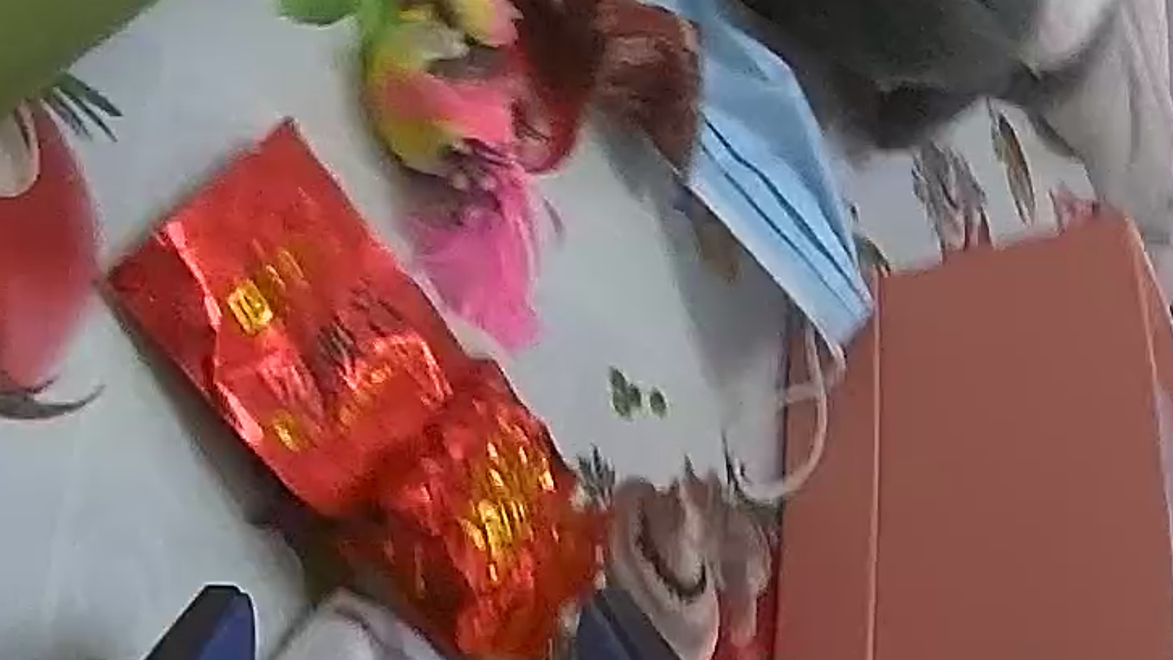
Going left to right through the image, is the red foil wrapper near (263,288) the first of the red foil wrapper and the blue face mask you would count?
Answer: yes
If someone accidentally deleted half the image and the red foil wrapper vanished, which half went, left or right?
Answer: left
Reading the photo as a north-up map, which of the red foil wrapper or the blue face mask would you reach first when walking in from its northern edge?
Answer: the blue face mask
